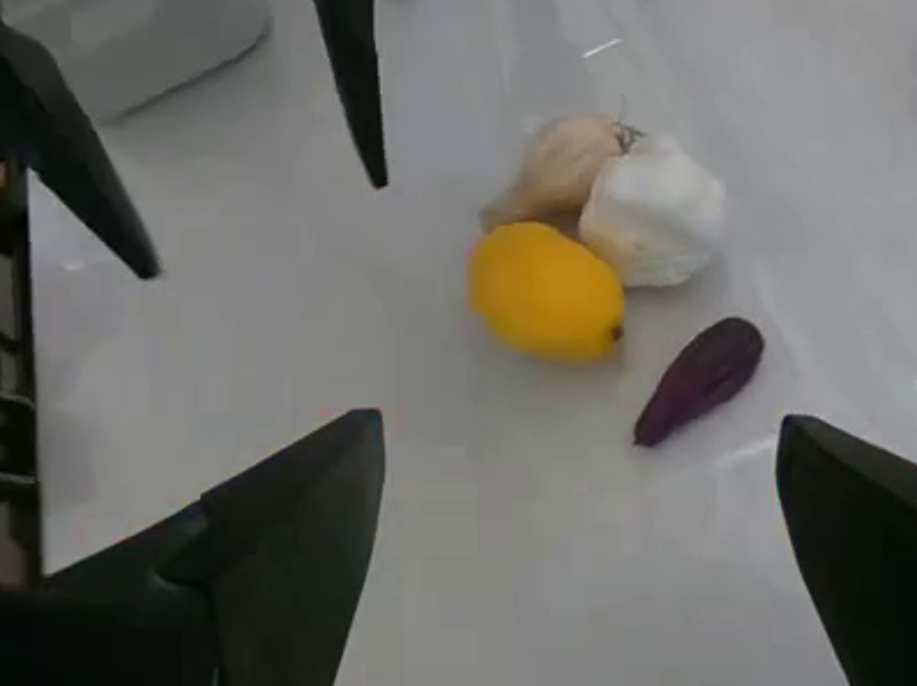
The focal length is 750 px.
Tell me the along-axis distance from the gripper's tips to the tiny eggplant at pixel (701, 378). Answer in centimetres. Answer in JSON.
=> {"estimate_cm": 15.0}
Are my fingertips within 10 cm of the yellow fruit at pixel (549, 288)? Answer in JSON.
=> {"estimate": false}
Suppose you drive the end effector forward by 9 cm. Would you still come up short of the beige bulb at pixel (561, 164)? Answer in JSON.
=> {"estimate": true}
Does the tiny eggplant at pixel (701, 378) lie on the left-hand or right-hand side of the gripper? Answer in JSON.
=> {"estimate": "right"}
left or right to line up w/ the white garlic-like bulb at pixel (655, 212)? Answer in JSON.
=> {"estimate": "right"}
